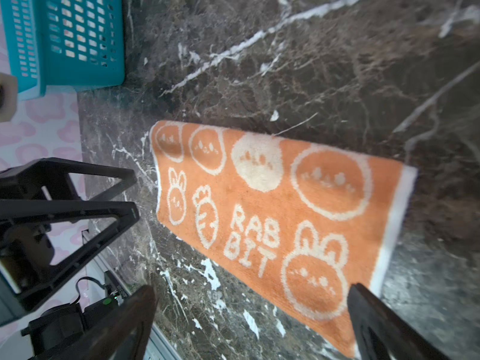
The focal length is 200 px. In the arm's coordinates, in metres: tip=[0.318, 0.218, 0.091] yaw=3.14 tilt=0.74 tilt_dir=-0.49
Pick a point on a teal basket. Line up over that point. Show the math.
Teal basket: at (64, 36)
Where the gripper would land: (308, 242)
Offset right in the image ≈ -0.290 m
Offset up in the image ≈ 0.191 m
Image right, in the arm's axes = (cos(yaw), sin(yaw)) = (cos(3.14), sin(3.14)) = (-1.000, 0.002)
Image up, in the arm's axes = (-sin(yaw), cos(yaw)) = (-0.002, -1.000)
Move = offset right × image right + offset up × image up = -0.290 × (-1.000, 0.002) + 0.191 × (-0.002, -1.000) = (0.290, -0.192) m
Target = tip + move = (0.318, 0.218) + (0.290, -0.192) = (0.608, 0.026) m
Length of the move = √(0.290² + (-0.192)²) = 0.348 m
Lined up before moving (within 0.02 m)? 0.348 ≥ 0.02, so no
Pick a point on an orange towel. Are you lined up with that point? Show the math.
Orange towel: at (291, 210)
Where the gripper would land: (308, 242)
Offset right in the image ≈ -0.014 m
Offset up in the image ≈ 0.020 m
Image right, in the arm's axes = (cos(yaw), sin(yaw)) = (cos(3.14), sin(3.14)) = (-1.000, 0.002)
Image up, in the arm's axes = (-sin(yaw), cos(yaw)) = (-0.002, -1.000)
Move = offset right × image right + offset up × image up = -0.014 × (-1.000, 0.002) + 0.020 × (-0.002, -1.000) = (0.014, -0.020) m
Target = tip + move = (0.318, 0.218) + (0.014, -0.020) = (0.332, 0.198) m
Length of the move = √(0.014² + (-0.020)²) = 0.024 m
Lined up (within 0.02 m)? 0.024 ≥ 0.02, so no
